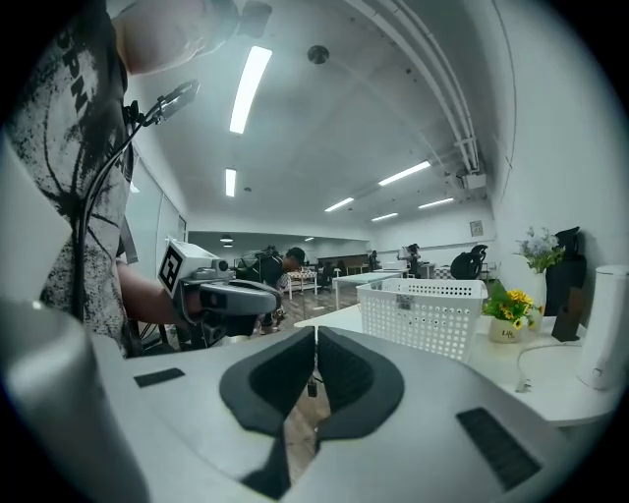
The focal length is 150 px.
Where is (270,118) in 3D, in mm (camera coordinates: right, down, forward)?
(-853, -2531, 2155)

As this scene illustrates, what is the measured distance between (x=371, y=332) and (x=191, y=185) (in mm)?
5368

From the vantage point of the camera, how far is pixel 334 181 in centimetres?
451.2

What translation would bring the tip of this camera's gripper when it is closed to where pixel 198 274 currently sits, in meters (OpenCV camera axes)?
(-0.158, -0.023, 0.068)

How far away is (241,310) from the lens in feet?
0.533

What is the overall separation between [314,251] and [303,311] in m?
3.579

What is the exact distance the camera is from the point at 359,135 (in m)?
2.626

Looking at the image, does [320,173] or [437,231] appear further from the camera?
[437,231]

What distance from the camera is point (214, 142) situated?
8.045ft

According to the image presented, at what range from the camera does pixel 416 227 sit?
5.501 meters

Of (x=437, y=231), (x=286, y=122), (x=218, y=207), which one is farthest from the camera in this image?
(x=437, y=231)

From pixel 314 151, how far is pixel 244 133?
1.640 meters

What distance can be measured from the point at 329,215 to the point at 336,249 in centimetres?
152.0

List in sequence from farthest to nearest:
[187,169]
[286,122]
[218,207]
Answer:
1. [218,207]
2. [187,169]
3. [286,122]

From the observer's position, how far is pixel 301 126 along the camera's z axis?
2.416 metres

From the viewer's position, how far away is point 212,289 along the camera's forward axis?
6.39 inches

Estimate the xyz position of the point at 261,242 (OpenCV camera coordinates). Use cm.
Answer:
(-219.2, -44.6, 577.8)

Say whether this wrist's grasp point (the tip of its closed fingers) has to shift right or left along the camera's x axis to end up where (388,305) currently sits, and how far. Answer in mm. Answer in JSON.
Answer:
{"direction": "right", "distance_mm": 204}

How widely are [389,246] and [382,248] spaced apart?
309mm

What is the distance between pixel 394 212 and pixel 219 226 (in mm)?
6700

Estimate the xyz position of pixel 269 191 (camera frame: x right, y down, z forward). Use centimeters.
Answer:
(-163.8, -219.1, 488.5)

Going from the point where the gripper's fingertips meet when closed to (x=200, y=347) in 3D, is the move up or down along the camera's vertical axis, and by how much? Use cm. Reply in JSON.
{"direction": "down", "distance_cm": 8.7}

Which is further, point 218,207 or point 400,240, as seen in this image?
point 400,240

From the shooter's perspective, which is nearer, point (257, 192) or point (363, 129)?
point (363, 129)

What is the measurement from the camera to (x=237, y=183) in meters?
4.100

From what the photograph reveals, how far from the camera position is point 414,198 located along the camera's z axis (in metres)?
5.166

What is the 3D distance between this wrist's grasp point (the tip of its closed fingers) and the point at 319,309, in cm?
340.5
